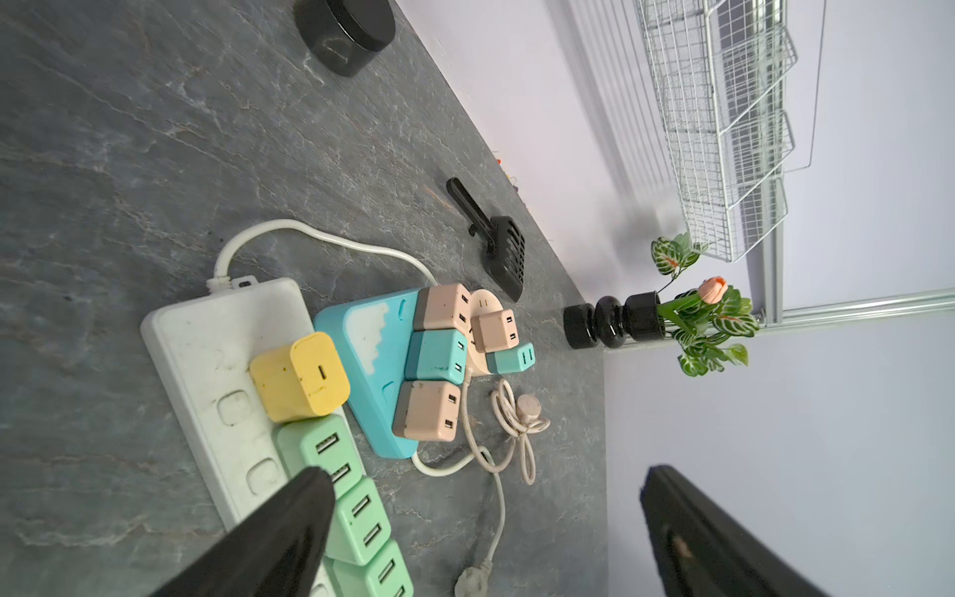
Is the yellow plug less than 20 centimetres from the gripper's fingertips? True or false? True.
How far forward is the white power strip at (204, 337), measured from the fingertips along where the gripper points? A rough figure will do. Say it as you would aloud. Nine centimetres.
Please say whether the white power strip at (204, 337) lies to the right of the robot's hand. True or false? False.
